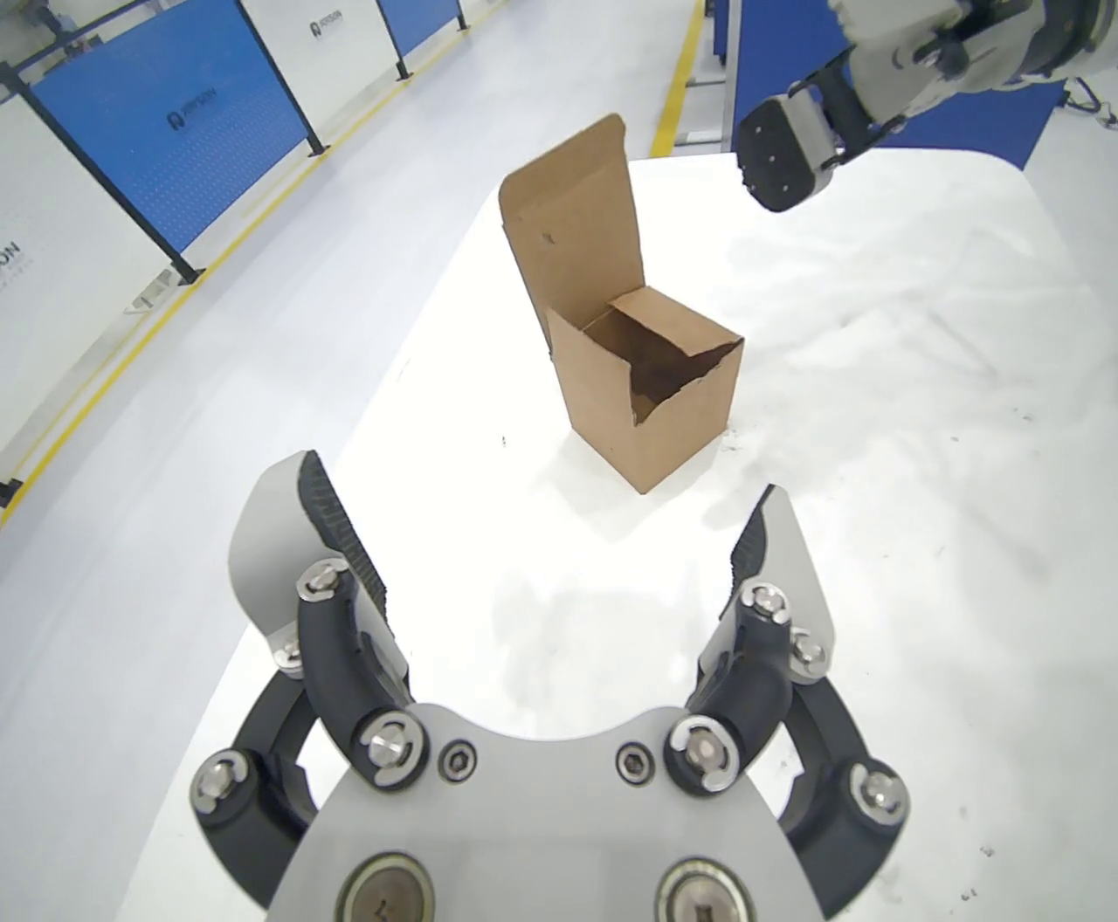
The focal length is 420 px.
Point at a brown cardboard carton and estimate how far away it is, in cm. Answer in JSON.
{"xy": [646, 373], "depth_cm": 29.3}
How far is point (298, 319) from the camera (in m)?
1.734
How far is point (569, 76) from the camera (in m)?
2.564
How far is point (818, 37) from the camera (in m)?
0.676
